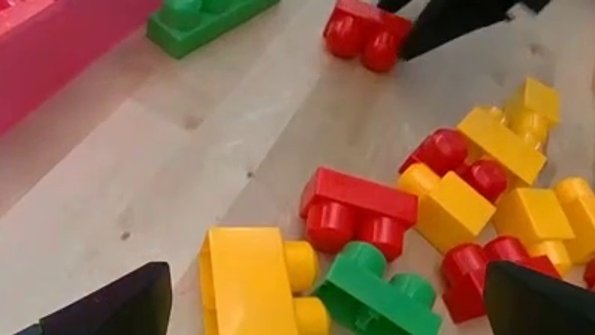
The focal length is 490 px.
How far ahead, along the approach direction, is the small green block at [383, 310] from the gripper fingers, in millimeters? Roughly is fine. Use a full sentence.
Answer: In the pointing direction, the distance still to close between the jaws and the small green block at [383, 310] is 118 mm.
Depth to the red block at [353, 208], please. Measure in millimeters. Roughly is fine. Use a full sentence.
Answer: From the look of it, the red block at [353, 208] is 279 mm from the camera.
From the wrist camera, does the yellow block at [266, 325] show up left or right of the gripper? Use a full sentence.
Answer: From the hand's current position, the yellow block at [266, 325] is to the left.
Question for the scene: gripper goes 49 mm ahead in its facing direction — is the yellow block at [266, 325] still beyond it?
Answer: yes
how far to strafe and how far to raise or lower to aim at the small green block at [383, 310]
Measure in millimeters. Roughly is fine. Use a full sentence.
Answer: Along its own axes, the gripper should go toward the small green block at [383, 310] by 43 mm to the right and 80 mm down.
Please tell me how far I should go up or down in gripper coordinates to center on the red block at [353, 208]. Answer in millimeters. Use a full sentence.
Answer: The up/down move of the end effector in its own frame that lines it up with the red block at [353, 208] is 41 mm down.
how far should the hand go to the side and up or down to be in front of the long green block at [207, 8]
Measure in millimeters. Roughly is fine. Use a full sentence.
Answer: The gripper is lined up with the long green block at [207, 8] once it moves 62 mm to the left and 70 mm up.
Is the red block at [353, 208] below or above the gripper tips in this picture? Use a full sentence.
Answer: The red block at [353, 208] appears above the gripper tips in the picture.
